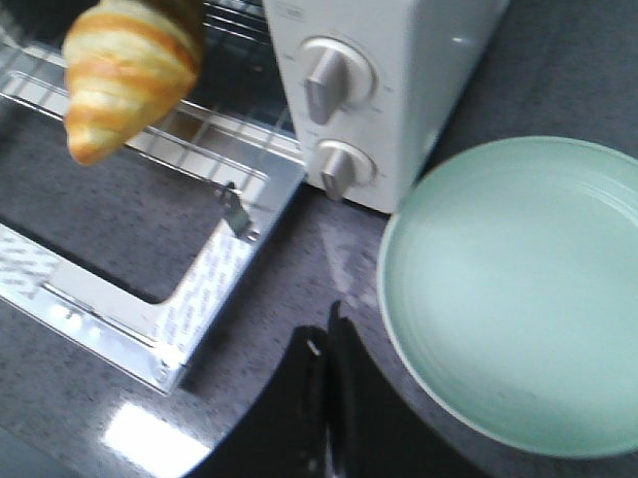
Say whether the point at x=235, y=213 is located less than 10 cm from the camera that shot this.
No.
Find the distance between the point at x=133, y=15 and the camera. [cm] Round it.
28
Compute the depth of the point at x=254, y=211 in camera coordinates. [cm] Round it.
32
